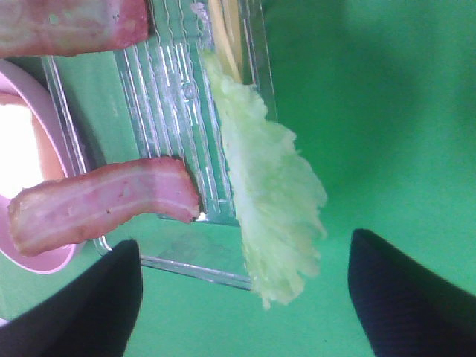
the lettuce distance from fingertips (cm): 3.7
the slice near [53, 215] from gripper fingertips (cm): 15.6
